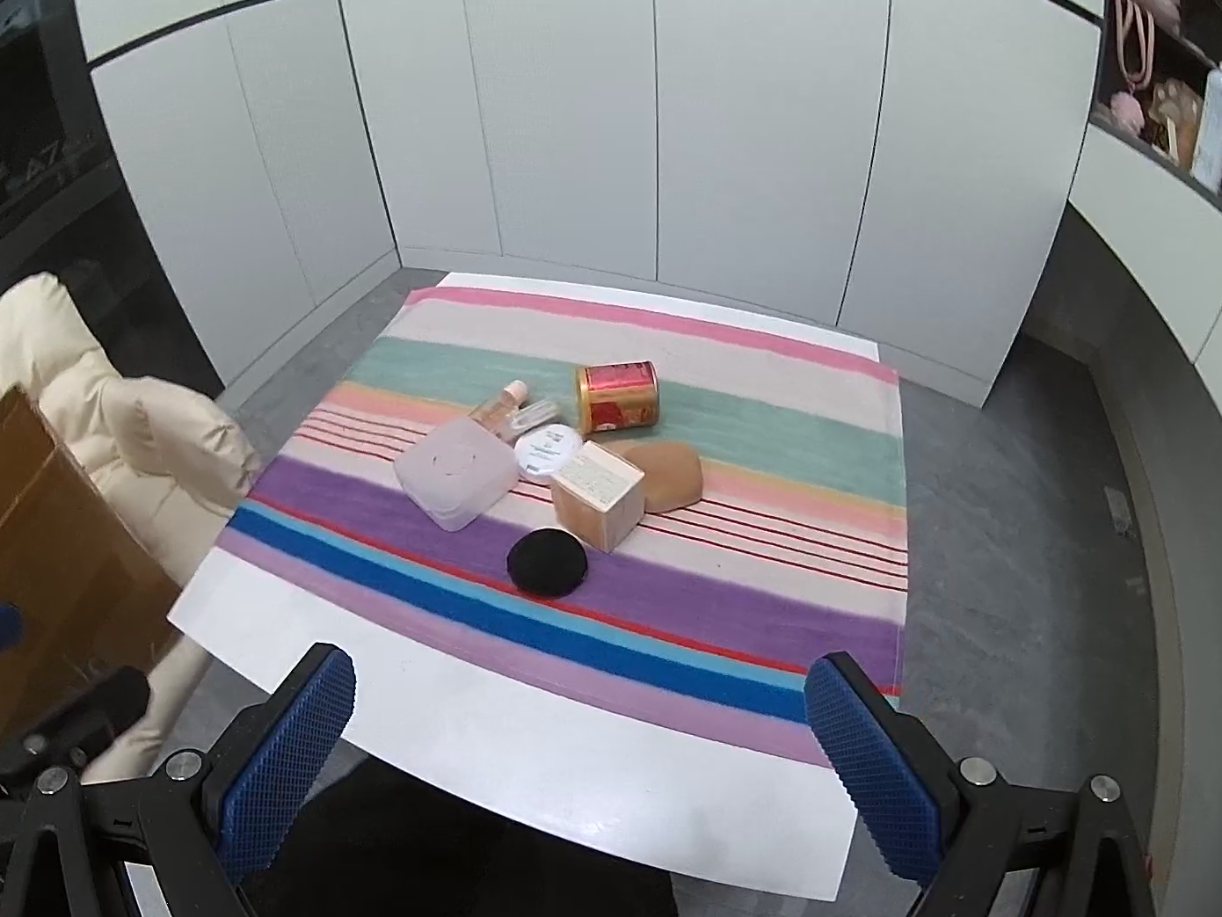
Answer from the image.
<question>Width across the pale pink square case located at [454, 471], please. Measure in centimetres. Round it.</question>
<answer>About 8 centimetres.</answer>
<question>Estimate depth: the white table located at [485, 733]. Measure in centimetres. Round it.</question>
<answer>31 centimetres or so.</answer>
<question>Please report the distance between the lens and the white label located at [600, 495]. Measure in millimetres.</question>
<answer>Its depth is about 356 millimetres.</answer>
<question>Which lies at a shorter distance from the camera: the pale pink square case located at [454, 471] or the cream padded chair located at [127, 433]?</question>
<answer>It looks like the pale pink square case is nearer.</answer>
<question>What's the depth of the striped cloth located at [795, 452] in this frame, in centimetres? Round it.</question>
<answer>Around 44 centimetres.</answer>
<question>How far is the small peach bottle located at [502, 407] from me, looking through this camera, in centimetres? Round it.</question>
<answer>46 centimetres, roughly.</answer>
